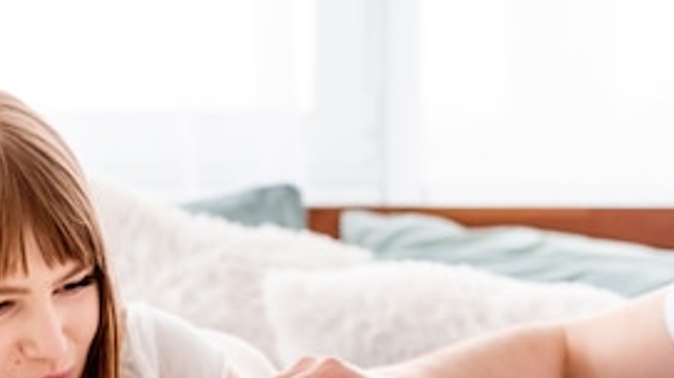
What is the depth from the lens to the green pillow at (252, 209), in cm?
327.1
